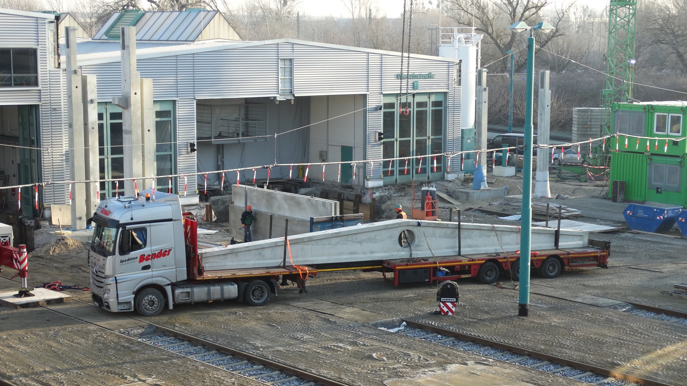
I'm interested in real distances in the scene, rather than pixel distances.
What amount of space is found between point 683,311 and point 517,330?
15.6 feet

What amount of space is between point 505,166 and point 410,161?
7.69 meters

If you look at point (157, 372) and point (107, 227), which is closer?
point (157, 372)

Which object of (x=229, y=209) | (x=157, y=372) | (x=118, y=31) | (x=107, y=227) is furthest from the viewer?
(x=118, y=31)

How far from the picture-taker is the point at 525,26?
16.3 meters

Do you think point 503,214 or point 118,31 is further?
point 118,31

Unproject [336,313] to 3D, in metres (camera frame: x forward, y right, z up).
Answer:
(17.69, -0.15, -2.81)

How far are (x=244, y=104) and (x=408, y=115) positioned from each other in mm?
8442

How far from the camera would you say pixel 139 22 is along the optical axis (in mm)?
47250

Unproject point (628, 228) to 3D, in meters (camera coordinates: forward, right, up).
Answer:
(30.66, 11.45, -1.42)

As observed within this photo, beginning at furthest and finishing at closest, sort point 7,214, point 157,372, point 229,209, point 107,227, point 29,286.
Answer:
point 7,214 → point 229,209 → point 29,286 → point 107,227 → point 157,372

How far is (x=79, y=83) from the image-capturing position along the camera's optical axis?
26375 millimetres

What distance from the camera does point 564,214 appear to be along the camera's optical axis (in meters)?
32.4

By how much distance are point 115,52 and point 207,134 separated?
22.7 feet

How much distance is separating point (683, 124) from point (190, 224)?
76.7ft

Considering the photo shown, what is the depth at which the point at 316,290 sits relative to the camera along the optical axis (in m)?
20.5

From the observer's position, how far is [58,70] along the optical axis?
28.9 metres

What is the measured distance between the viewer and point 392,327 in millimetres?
16703

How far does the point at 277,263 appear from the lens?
19.0 meters

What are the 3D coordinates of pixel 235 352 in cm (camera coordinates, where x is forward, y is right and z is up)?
(1445, -205, -303)

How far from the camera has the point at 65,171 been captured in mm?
29344

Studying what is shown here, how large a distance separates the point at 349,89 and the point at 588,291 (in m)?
19.6

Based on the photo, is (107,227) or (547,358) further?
(107,227)
